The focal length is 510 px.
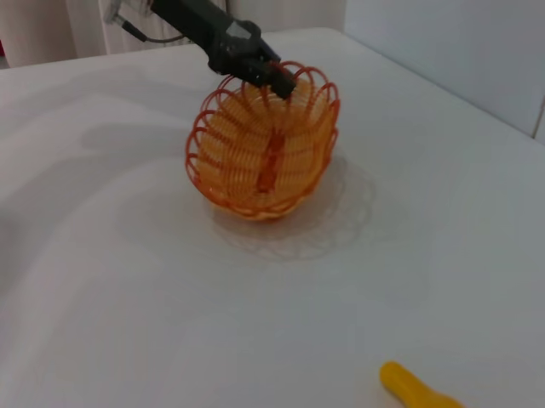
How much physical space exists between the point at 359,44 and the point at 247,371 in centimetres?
60.2

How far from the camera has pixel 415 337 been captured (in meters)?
0.317

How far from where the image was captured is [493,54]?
0.561m

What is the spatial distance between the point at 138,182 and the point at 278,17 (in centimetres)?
112.9

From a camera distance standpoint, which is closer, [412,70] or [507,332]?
[507,332]

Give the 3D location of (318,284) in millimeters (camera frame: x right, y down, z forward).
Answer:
(28, 55, 355)

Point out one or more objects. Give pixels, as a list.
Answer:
- basket (263, 158)

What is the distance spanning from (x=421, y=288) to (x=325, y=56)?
0.469m

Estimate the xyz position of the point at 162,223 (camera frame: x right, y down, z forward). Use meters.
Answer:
(-0.092, 0.014, 0.412)

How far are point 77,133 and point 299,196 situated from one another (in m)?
0.268

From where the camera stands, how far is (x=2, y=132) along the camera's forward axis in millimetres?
540

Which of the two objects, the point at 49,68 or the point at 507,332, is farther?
the point at 49,68

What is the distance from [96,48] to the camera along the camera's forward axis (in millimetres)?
1313

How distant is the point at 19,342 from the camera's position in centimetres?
31.4

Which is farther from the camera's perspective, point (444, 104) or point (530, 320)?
point (444, 104)

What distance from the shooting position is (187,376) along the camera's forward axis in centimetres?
29.4

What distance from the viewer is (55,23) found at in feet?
4.140

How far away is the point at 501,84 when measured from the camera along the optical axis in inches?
22.11
